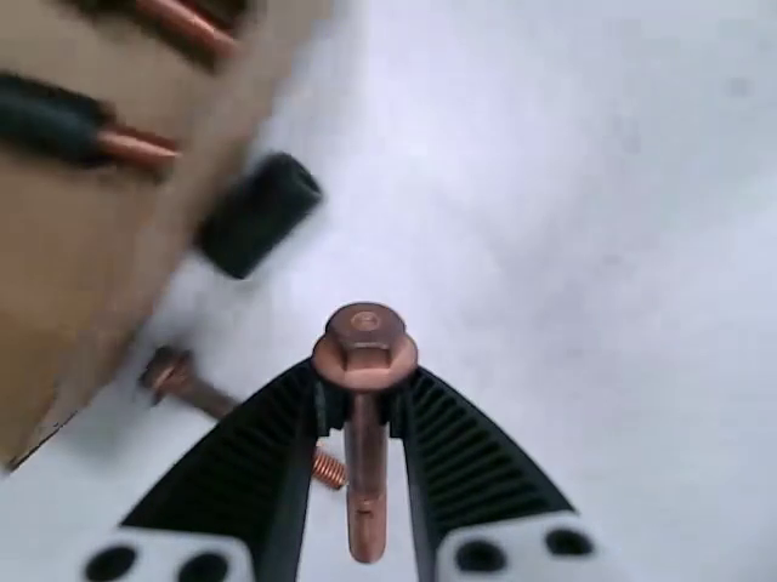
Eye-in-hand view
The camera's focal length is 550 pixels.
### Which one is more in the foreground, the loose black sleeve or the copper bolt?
the copper bolt

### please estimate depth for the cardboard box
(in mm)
174 mm

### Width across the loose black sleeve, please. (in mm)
22 mm

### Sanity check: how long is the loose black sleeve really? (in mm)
40 mm

